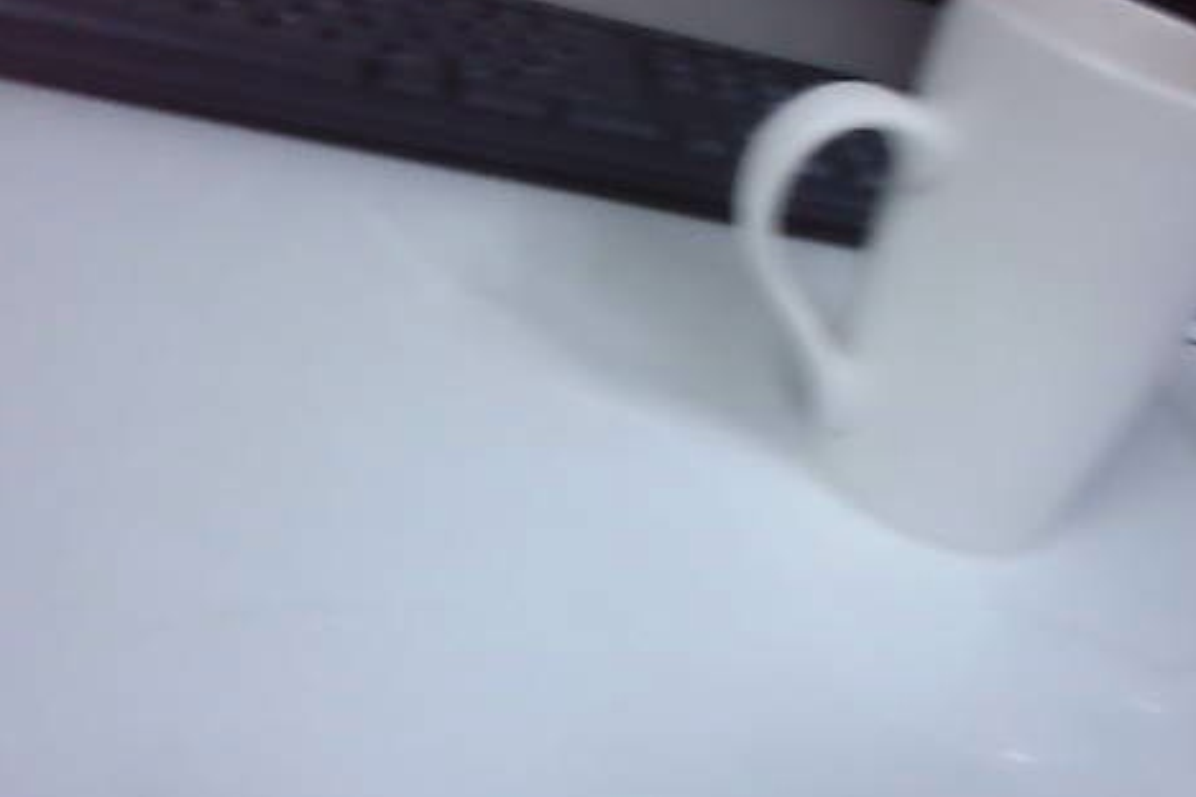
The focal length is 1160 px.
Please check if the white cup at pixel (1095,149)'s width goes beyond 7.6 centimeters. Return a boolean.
True
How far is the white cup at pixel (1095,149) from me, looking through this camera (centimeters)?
22.9 centimeters
